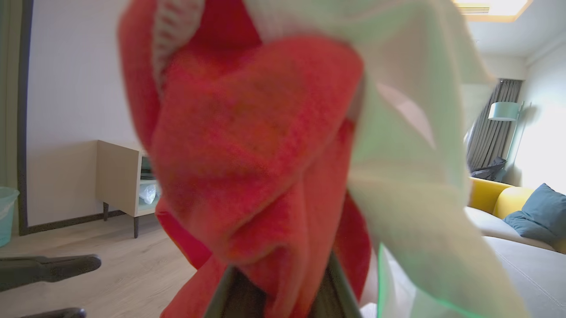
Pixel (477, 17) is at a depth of 215.1 cm.
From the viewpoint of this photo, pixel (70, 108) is 111.3 cm away.
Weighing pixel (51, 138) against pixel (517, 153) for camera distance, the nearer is pixel (51, 138).
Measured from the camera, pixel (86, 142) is 119.1 cm away.
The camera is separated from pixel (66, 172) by 113.5 cm.
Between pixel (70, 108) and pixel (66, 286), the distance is 87.3 cm.
